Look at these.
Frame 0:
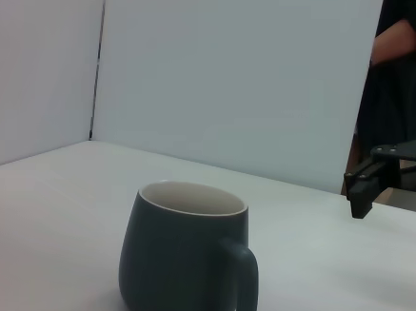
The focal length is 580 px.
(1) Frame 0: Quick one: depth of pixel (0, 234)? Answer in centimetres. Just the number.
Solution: 52.2
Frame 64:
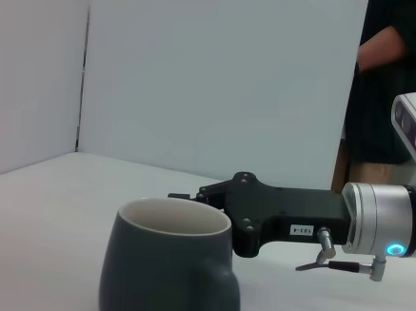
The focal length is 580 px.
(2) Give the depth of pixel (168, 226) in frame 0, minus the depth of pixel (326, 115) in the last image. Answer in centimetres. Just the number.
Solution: -40.0
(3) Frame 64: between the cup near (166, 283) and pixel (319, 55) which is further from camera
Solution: pixel (319, 55)
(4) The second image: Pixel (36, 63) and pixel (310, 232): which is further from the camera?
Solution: pixel (36, 63)
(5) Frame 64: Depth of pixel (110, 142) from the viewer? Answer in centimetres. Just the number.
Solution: 88.4
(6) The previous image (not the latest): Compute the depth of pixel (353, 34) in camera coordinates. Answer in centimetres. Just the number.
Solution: 76.4
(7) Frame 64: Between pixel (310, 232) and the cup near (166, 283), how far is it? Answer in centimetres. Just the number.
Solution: 12.0
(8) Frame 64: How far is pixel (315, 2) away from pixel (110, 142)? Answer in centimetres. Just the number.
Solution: 36.3
